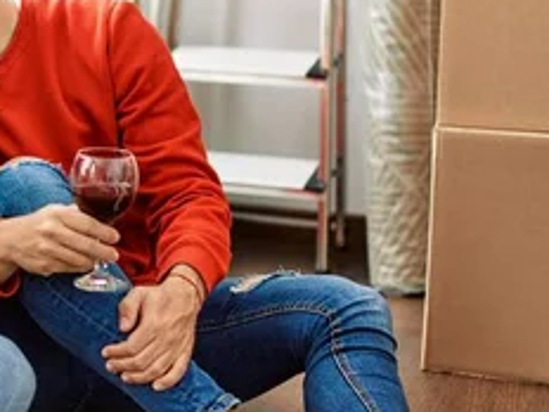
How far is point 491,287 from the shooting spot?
8.80ft

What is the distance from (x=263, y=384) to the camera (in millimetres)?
2164

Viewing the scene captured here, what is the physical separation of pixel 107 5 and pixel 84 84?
0.13 metres

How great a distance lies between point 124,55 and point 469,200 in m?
0.76

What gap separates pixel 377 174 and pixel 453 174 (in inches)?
29.8

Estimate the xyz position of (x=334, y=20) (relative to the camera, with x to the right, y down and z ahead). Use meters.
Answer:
(0.14, -0.45, 3.55)

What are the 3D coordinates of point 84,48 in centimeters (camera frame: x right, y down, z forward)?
(-29, -24, 220)

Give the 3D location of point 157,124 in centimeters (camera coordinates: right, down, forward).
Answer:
(-18, -12, 221)

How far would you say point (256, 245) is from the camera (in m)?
3.74

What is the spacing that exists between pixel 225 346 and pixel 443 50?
2.61 feet

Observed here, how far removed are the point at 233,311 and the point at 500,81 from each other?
764 millimetres

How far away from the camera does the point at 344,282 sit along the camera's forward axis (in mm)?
2088

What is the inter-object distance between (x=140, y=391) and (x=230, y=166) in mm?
1714

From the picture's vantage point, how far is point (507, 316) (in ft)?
8.80

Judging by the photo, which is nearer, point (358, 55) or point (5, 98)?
point (5, 98)

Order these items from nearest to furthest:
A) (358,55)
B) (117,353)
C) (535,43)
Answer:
(117,353)
(535,43)
(358,55)

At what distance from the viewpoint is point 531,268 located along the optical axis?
8.71 feet

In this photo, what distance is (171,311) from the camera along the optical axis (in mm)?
1897

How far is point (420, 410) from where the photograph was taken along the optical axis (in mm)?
2535

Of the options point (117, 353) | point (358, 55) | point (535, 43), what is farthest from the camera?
point (358, 55)

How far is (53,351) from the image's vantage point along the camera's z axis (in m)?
2.16

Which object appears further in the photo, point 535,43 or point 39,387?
point 535,43

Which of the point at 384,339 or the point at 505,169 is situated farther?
the point at 505,169
